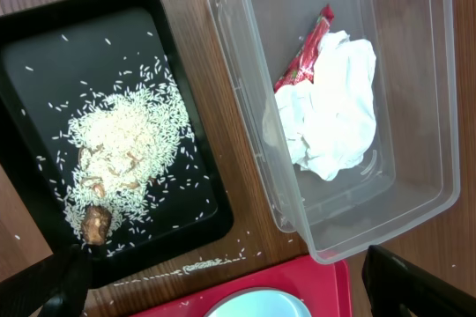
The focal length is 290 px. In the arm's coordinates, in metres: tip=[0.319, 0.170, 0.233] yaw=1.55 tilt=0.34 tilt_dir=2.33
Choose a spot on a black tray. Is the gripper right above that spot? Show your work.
Black tray: at (3, 44)
Where the gripper would land: (174, 142)
Offset right in the image ≈ -0.156 m
Offset up in the image ≈ 0.100 m
Image right, in the arm's axes = (cos(yaw), sin(yaw)) = (cos(1.55), sin(1.55)) = (0.021, 1.000)
Image up, in the arm's axes = (-sin(yaw), cos(yaw)) = (-1.000, 0.021)
Move = offset right × image right + offset up × image up = -0.156 × (0.021, 1.000) + 0.100 × (-1.000, 0.021) = (-0.103, -0.154) m
New position = tip + move = (0.319, 0.170) + (-0.103, -0.154) = (0.216, 0.016) m
Distance to move = √((-0.103)² + (-0.154)²) = 0.185 m
Lined up (within 0.02 m)? 0.185 ≥ 0.02, so no
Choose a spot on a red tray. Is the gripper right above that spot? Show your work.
Red tray: at (316, 282)
Where the gripper would land: (174, 142)
Offset right in the image ≈ 0.200 m
Offset up in the image ≈ -0.218 m
Image right, in the arm's axes = (cos(yaw), sin(yaw)) = (cos(1.55), sin(1.55)) = (0.021, 1.000)
Image up, in the arm's axes = (-sin(yaw), cos(yaw)) = (-1.000, 0.021)
Move = offset right × image right + offset up × image up = 0.200 × (0.021, 1.000) + (-0.218) × (-1.000, 0.021) = (0.222, 0.195) m
New position = tip + move = (0.319, 0.170) + (0.222, 0.195) = (0.541, 0.365) m
Distance to move = √(0.222² + 0.195²) = 0.295 m
Lined up (within 0.02 m)? 0.295 ≥ 0.02, so no
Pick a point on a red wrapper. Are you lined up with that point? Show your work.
Red wrapper: at (300, 70)
Where the gripper would land: (174, 142)
Offset right in the image ≈ 0.136 m
Offset up in the image ≈ 0.081 m
Image right, in the arm's axes = (cos(yaw), sin(yaw)) = (cos(1.55), sin(1.55)) = (0.021, 1.000)
Image up, in the arm's axes = (-sin(yaw), cos(yaw)) = (-1.000, 0.021)
Move = offset right × image right + offset up × image up = 0.136 × (0.021, 1.000) + 0.081 × (-1.000, 0.021) = (-0.078, 0.138) m
New position = tip + move = (0.319, 0.170) + (-0.078, 0.138) = (0.241, 0.308) m
Distance to move = √((-0.078)² + 0.138²) = 0.159 m
Lined up (within 0.02 m)? 0.159 ≥ 0.02, so no
